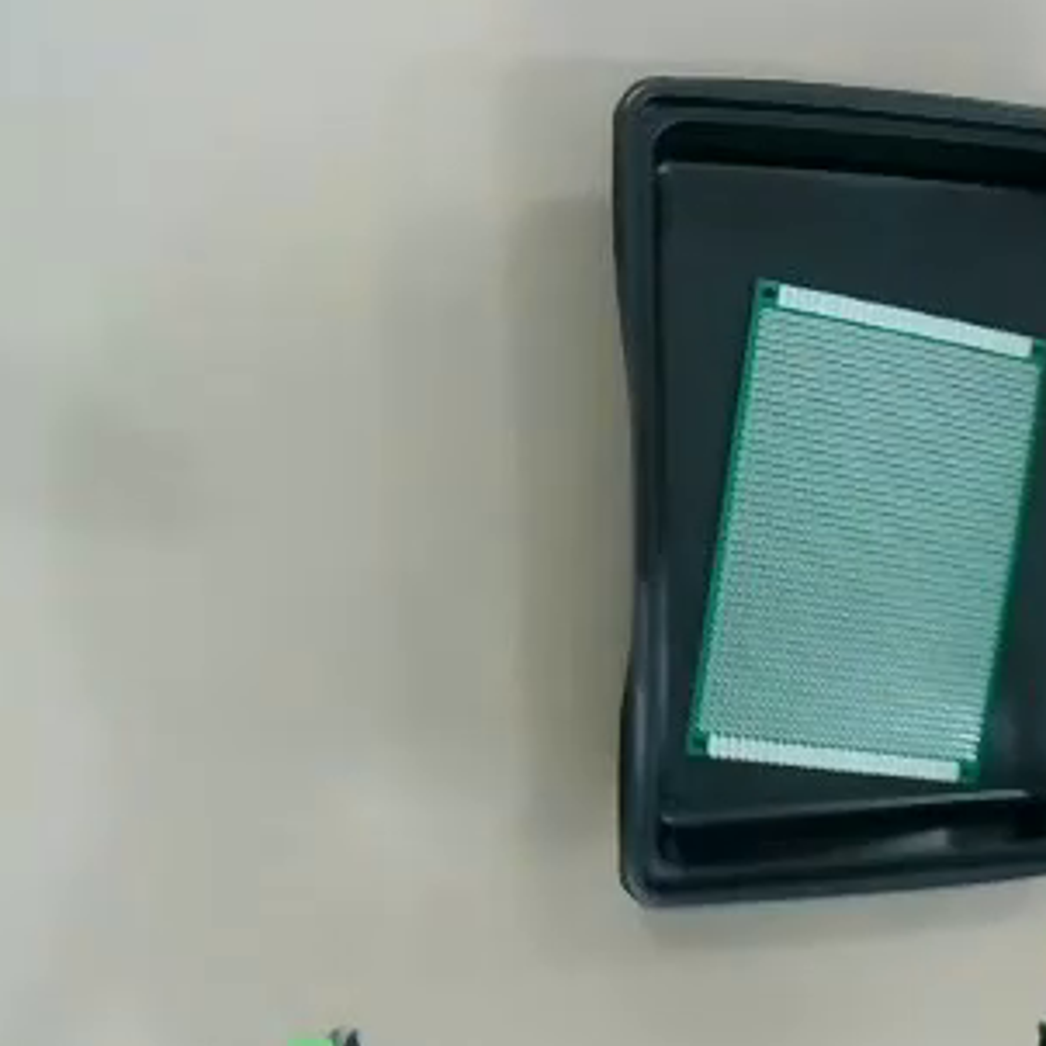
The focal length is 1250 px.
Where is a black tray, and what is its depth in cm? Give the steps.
Location: (1023, 219)
Endpoints: (891, 95), (891, 884)
Span in pixels = 884 - 95 = 789 px
Actual span ≈ 18.9 cm
Distance from the camera = focal length * actual span / span in pixels = 1250 * 18.9 / 789 = 29.9 cm
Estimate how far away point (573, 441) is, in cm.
29.6
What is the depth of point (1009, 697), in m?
0.329
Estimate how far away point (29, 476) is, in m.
0.269
